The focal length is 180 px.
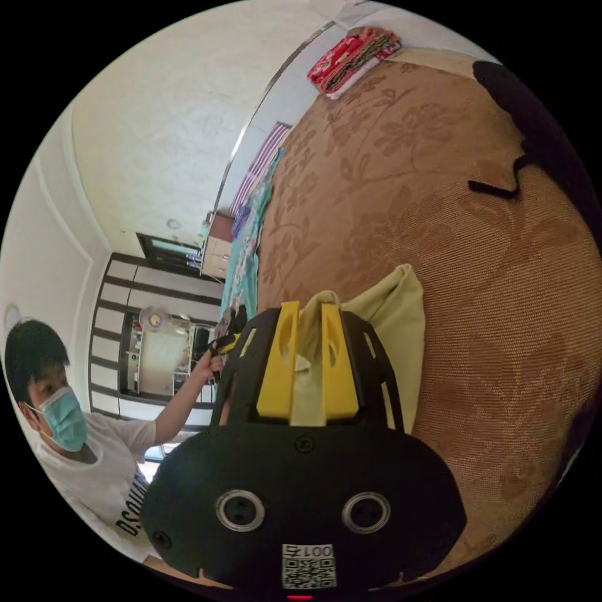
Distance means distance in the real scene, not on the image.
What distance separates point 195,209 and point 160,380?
383.8cm

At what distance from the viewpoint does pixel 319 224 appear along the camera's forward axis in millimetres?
442

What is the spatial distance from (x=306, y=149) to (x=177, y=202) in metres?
2.256

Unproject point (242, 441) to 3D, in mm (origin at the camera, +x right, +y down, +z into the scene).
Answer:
(-19, 43, 45)

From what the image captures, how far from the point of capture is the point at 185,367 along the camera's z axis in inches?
141.19

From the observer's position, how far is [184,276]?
3.688m

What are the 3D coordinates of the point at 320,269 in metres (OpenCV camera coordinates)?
(0.039, -0.086, 0.402)

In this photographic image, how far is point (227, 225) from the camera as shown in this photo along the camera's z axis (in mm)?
2130

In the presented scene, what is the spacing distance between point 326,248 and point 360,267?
12.7 cm

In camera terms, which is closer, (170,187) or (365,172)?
(365,172)

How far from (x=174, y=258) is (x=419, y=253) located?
14.587 ft

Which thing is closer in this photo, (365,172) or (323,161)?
(365,172)

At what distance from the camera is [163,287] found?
3.360 m

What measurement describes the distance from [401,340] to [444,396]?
0.285ft

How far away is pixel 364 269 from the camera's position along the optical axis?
29.0cm

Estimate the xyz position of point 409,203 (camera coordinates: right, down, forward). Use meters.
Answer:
(0.169, -0.164, 0.223)

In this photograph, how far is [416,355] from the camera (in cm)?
17.7

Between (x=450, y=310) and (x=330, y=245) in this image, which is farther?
(x=330, y=245)

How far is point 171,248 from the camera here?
292.4 cm

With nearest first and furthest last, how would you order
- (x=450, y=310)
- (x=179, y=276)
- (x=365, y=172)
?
(x=450, y=310) < (x=365, y=172) < (x=179, y=276)

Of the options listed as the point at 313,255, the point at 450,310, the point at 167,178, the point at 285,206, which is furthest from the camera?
the point at 167,178

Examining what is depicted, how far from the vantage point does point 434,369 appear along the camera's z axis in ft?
0.541

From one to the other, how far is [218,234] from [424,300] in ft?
8.007
